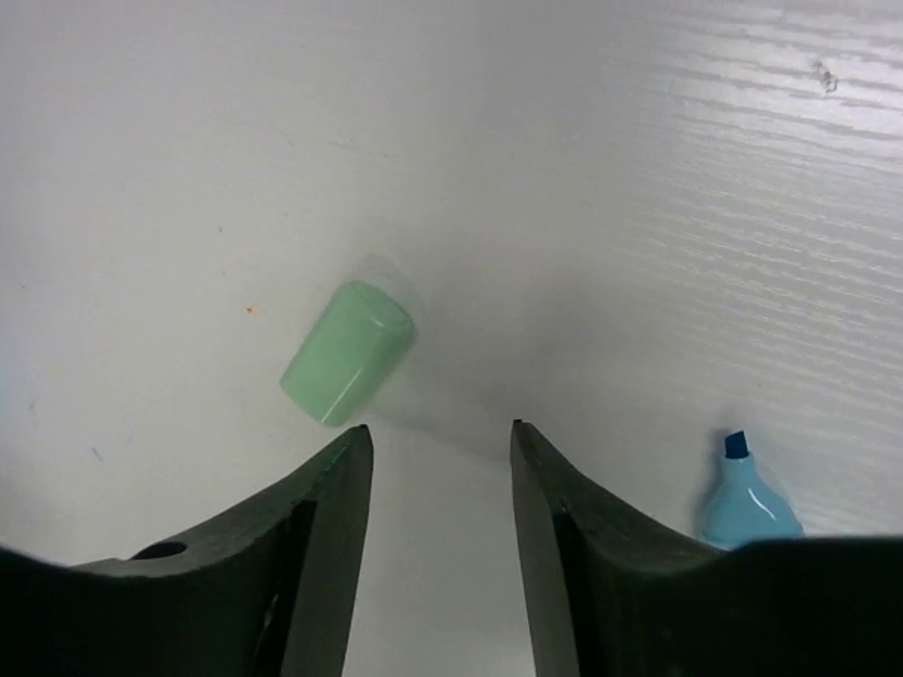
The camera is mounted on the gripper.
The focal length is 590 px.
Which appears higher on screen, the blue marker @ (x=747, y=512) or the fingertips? The fingertips
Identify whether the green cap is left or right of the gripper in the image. Left
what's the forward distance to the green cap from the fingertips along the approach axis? 0.039 m
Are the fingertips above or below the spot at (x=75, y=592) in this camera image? Above
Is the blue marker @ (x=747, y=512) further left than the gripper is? No
